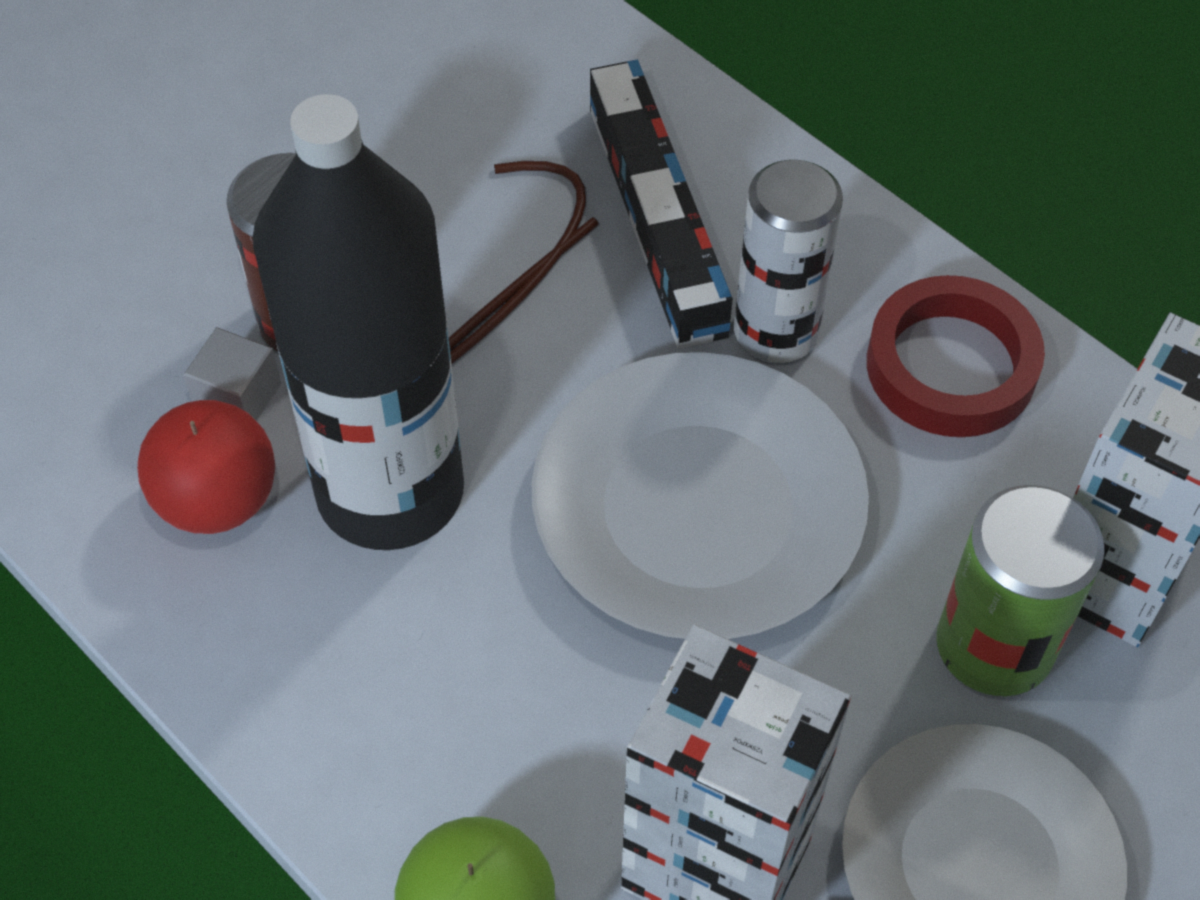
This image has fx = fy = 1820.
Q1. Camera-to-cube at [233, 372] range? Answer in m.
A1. about 1.067 m

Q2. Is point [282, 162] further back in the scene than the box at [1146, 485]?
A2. yes

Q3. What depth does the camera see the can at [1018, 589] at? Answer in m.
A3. about 0.900 m

